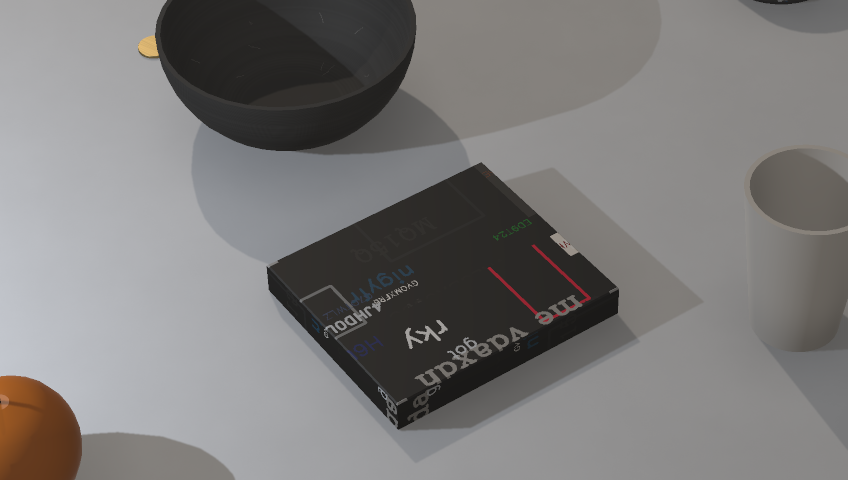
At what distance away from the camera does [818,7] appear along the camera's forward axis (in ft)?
4.753

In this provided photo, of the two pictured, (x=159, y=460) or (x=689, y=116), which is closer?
(x=159, y=460)

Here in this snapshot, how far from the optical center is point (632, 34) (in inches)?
56.40

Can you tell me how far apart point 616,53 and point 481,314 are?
262mm

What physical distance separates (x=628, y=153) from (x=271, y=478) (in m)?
0.319

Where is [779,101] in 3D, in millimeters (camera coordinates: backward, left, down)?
(-1383, -216, -84)

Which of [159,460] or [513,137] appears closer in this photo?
[159,460]

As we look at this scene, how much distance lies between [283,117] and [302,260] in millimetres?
87

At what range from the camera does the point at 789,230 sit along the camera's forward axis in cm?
116.0

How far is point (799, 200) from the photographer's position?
4.022ft

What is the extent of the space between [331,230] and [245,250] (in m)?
0.051

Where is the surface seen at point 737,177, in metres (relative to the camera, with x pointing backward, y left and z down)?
(-1.334, -0.183, -0.037)

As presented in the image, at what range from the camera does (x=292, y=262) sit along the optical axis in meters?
1.260

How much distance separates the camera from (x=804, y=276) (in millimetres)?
1183

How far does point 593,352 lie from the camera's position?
4.050 feet

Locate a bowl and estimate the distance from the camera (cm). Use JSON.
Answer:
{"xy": [285, 65], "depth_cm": 140.8}

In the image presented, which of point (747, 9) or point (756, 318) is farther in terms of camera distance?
point (747, 9)

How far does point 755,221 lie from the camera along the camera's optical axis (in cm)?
117.7
